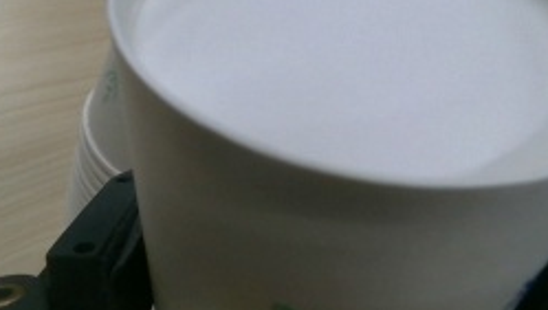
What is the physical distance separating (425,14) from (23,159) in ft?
0.85

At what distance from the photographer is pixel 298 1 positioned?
67mm

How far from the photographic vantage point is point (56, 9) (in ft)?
1.21

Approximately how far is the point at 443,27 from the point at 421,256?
3.4cm

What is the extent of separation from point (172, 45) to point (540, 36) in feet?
0.16

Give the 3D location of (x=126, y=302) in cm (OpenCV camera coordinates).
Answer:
(-2.3, 2.3, 7.4)

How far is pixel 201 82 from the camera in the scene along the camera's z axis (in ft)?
0.19

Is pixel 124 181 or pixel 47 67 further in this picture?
pixel 47 67

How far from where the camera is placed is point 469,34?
0.214 ft

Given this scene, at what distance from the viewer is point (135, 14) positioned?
0.203 ft

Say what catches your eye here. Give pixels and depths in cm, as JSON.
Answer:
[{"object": "upside-down paper cup", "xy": [366, 124], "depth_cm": 5.5}]

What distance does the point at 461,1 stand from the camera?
0.228 ft

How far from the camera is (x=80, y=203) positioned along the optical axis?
18.8 cm

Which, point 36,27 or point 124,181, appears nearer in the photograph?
point 124,181

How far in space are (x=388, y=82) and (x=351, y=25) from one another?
0.01 m

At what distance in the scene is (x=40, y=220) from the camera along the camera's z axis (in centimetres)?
24.5

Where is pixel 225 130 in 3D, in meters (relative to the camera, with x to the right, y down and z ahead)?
(-0.004, -0.002, 0.044)

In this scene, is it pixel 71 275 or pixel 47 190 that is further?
pixel 47 190
